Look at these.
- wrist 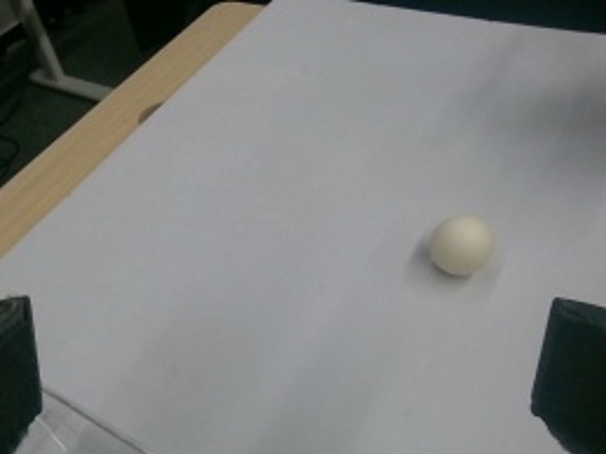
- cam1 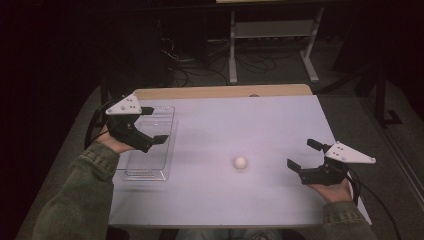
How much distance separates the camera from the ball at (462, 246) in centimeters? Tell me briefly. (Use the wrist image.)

Around 32.7 cm.

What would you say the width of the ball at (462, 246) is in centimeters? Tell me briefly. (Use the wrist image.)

It's about 4.1 cm across.

